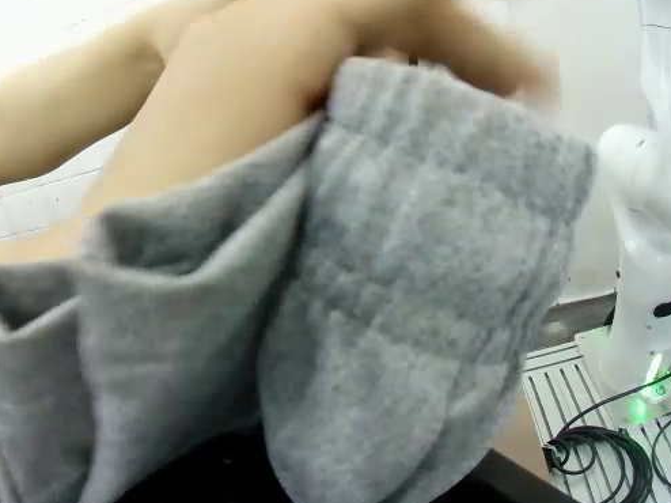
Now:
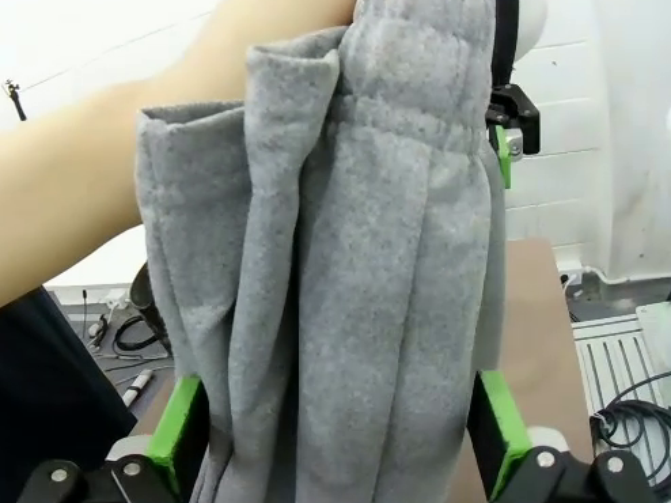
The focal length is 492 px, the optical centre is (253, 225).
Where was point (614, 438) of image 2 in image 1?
[567, 466]
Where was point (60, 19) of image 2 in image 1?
out of view
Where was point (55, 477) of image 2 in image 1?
on the gripper
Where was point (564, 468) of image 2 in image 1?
on the gripper
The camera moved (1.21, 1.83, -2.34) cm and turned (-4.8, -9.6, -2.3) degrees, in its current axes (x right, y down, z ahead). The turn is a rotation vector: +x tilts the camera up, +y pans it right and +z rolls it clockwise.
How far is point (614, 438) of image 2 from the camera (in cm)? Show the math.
In image 1: (567, 466)
Lens distortion: too large to triangulate
Depth by eye: about 48.7 cm
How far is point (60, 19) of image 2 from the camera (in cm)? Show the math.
In image 1: out of view, so can't triangulate
Depth by eye: about 182.8 cm
